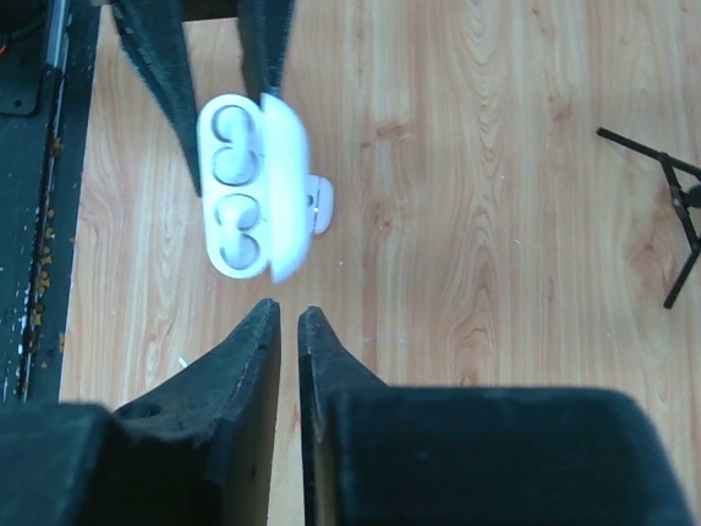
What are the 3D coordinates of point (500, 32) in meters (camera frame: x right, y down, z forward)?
(0.155, -0.239, 0.550)

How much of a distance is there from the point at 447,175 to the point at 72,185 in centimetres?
35.2

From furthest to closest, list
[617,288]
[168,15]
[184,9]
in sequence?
[617,288] → [184,9] → [168,15]

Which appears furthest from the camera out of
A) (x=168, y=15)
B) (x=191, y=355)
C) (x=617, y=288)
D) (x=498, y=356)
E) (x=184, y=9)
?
(x=617, y=288)

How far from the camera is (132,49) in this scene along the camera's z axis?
0.674ft

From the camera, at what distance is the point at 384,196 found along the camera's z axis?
1.650 ft

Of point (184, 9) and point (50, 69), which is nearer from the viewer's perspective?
point (184, 9)

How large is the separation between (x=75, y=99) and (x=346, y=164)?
262 mm

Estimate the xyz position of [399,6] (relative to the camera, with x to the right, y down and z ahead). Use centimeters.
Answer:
(4.9, -26.1, 53.2)

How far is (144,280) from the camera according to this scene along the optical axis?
1.476ft

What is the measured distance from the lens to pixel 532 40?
55.6cm

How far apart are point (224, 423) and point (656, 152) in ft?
1.865

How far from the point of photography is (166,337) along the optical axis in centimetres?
44.8

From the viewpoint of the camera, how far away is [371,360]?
1.575 feet

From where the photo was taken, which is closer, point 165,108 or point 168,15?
point 168,15

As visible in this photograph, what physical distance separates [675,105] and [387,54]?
0.315 m

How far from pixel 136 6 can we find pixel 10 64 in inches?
14.98

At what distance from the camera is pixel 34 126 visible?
447 mm

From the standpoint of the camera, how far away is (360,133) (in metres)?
0.506

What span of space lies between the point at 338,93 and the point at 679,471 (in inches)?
19.11

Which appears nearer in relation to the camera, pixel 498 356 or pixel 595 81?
pixel 498 356

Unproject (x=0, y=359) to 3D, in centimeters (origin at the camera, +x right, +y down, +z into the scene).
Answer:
(-29.5, 8.1, 41.9)

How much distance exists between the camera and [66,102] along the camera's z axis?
46.5 centimetres
